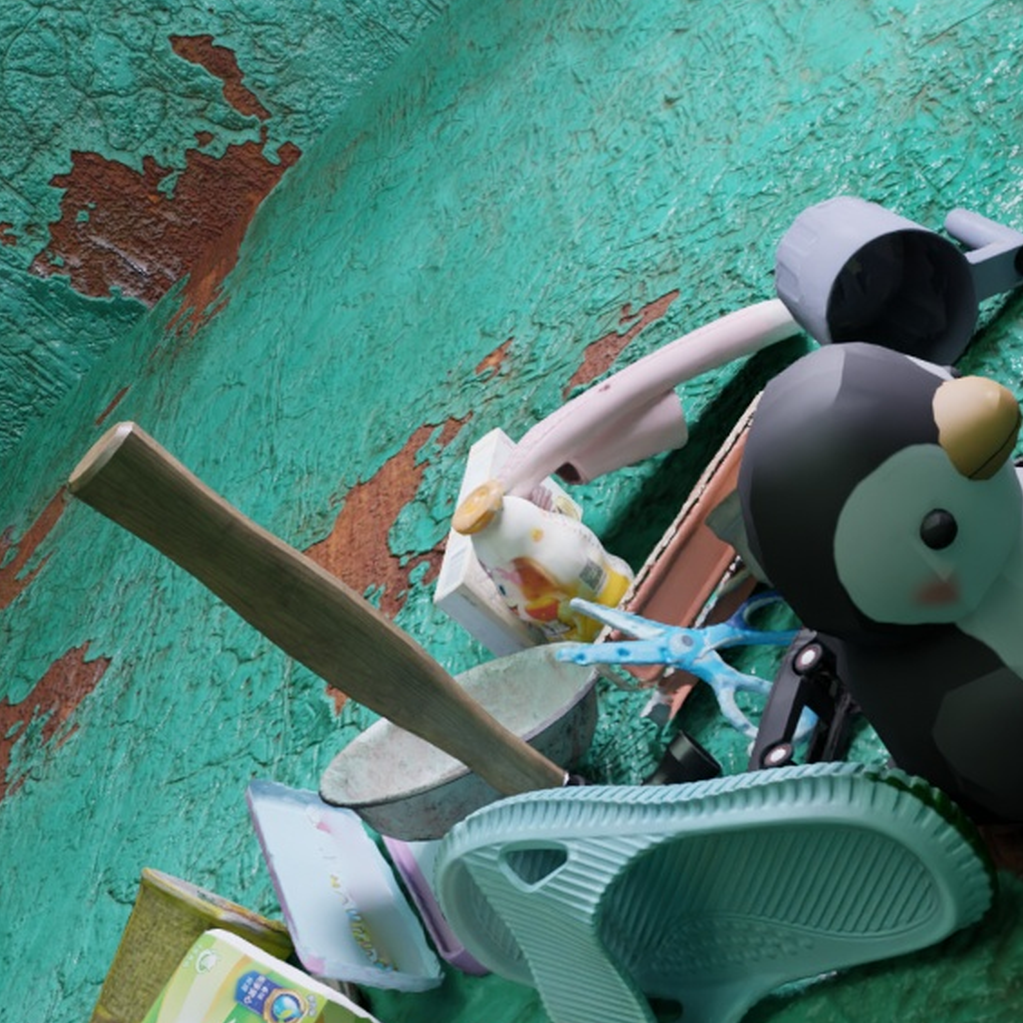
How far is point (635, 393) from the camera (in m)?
0.953
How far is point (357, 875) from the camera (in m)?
0.855
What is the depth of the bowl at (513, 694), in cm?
84.3
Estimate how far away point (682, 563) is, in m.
0.814
